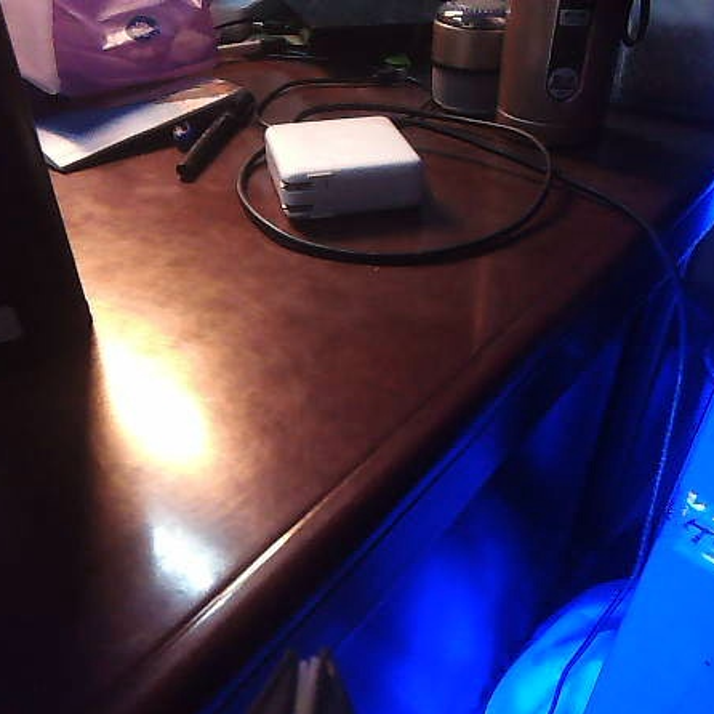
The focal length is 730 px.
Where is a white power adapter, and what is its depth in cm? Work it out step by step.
Position in the image: (346, 164)
Edges: (271, 173), (419, 159)
Span in the image = sqrt((419 - 271)^2 + (173 - 159)^2) = 149 px
Real span ≈ 8.3 cm
Depth = focal length * real span / span in the image = 730 * 8.3 / 149 = 40.7 cm
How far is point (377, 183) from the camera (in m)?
0.41
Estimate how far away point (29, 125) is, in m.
0.27
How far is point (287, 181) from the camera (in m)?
0.39
